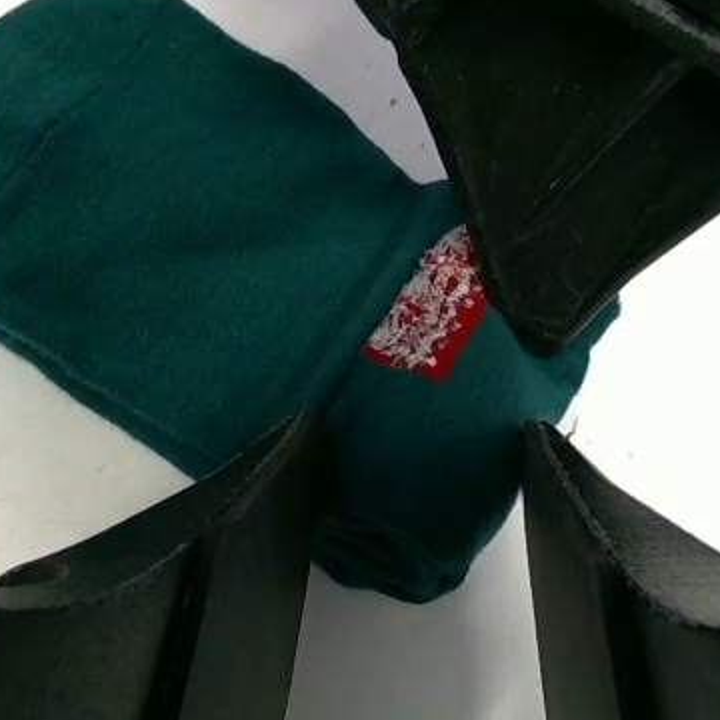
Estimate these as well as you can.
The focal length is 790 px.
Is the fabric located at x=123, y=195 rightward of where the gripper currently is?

No.

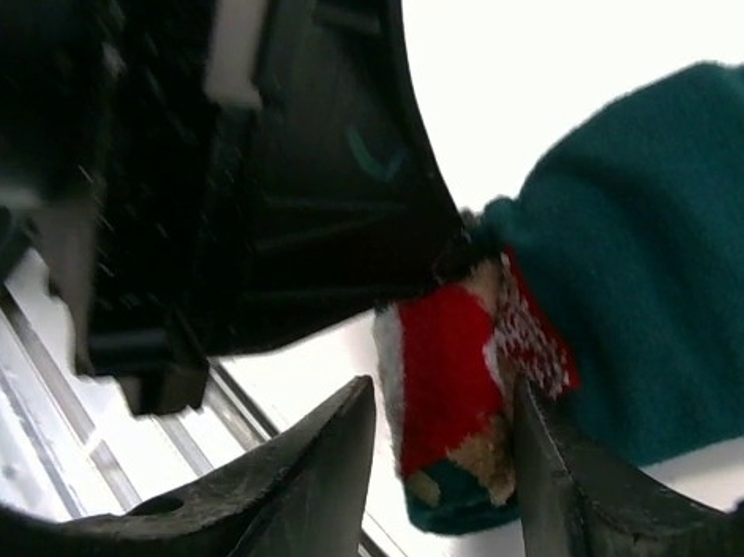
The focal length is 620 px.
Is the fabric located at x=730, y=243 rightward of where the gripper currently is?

Yes.

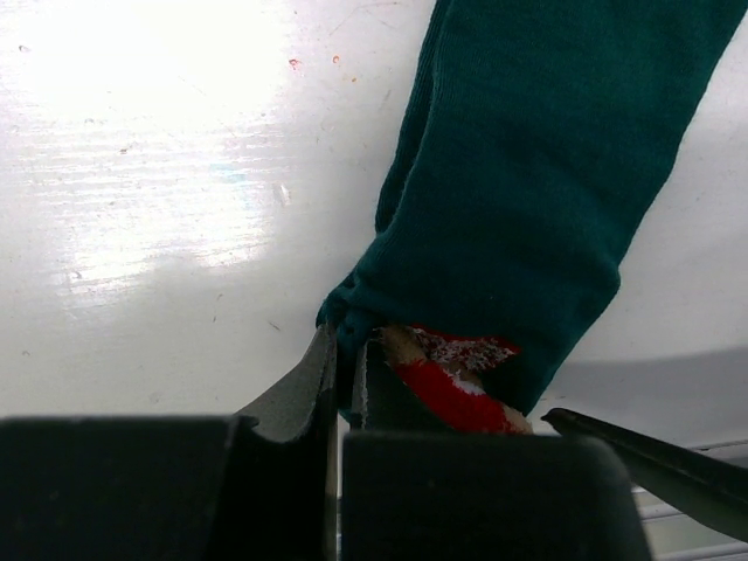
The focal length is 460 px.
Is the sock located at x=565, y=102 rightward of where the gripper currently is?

Yes.

